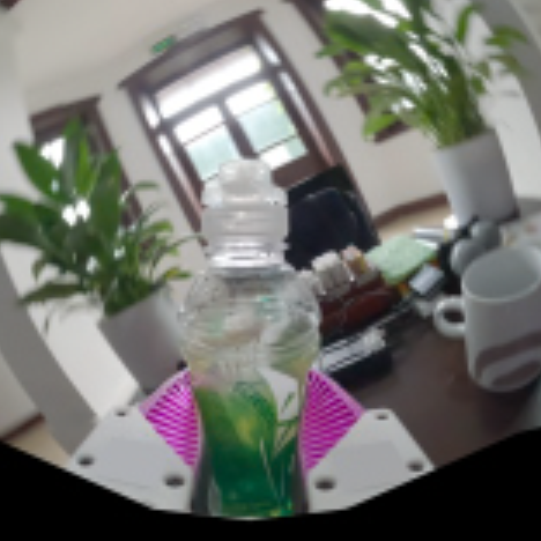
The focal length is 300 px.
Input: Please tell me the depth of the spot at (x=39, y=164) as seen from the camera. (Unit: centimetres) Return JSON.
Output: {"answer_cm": 38.1}
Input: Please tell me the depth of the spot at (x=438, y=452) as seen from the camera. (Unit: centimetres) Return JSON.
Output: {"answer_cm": 18.6}
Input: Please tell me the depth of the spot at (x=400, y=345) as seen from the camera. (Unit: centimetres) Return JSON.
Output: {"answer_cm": 35.0}
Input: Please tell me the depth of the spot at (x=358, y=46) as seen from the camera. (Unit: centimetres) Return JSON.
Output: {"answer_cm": 41.1}
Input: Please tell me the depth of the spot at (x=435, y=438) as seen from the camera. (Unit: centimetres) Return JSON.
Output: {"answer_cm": 20.2}
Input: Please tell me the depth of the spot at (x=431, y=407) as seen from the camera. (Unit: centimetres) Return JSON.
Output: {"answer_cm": 23.7}
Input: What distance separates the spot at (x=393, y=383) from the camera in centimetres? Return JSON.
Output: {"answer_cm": 29.9}
